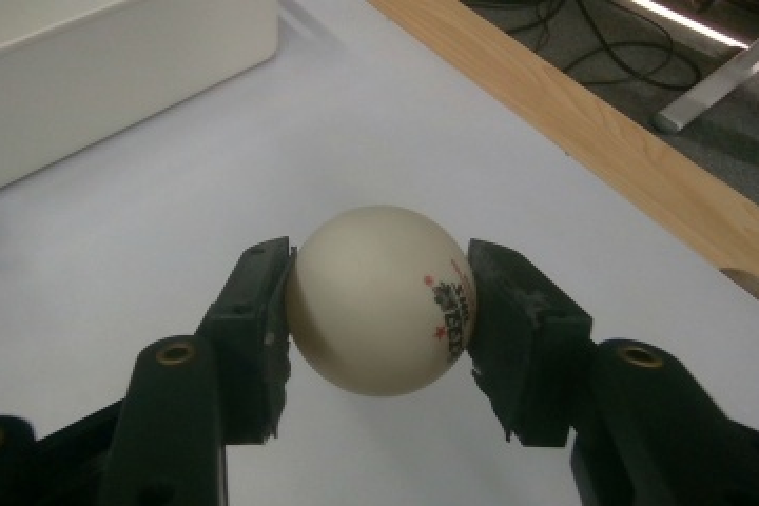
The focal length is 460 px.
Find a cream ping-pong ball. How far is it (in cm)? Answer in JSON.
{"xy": [380, 287], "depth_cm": 7.9}
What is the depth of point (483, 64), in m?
0.420
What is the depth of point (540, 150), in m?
0.347
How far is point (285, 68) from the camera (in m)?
0.379
